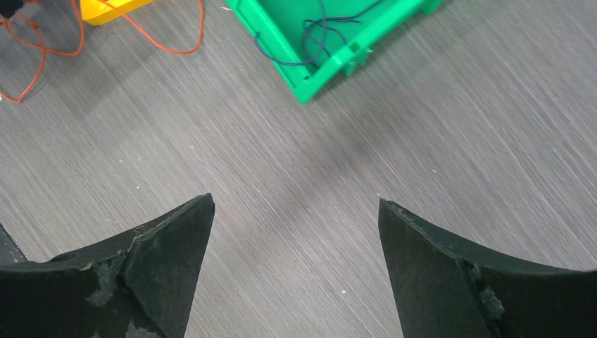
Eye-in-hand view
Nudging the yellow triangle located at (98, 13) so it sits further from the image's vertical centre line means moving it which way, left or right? Left.
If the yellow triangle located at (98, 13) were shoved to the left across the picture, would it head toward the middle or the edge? The edge.
